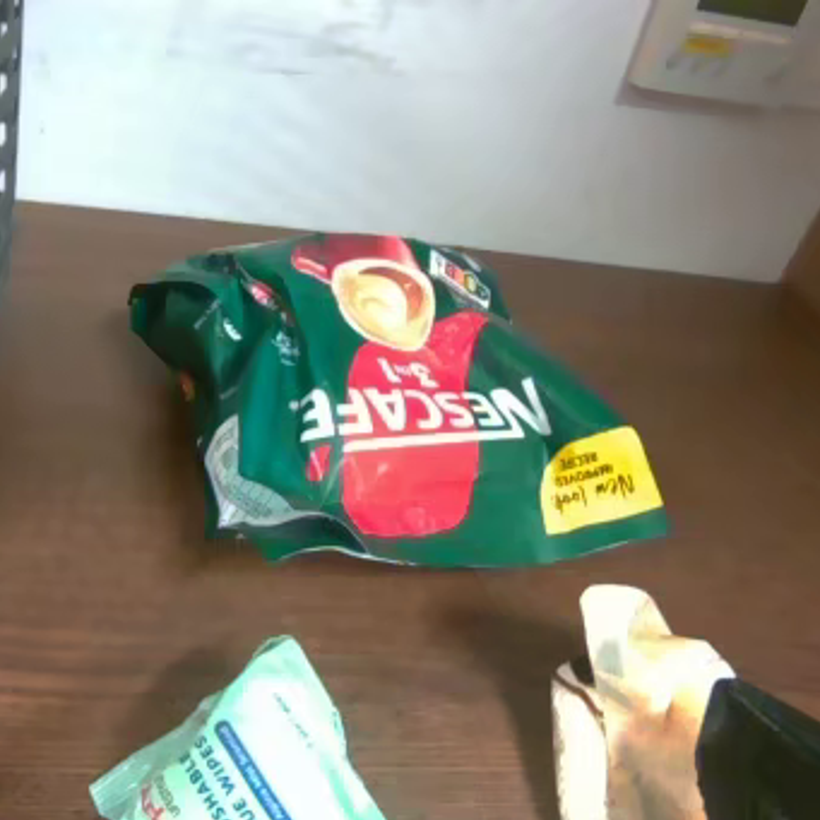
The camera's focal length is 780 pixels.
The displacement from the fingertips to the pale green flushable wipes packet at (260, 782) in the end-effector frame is 15mm to the left, 104mm down and 81mm forward.
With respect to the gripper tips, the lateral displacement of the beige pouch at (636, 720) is 105mm to the right.
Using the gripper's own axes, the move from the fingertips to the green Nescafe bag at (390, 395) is 31mm to the right, 52mm down and 233mm forward.
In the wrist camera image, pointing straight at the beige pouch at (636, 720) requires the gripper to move down.
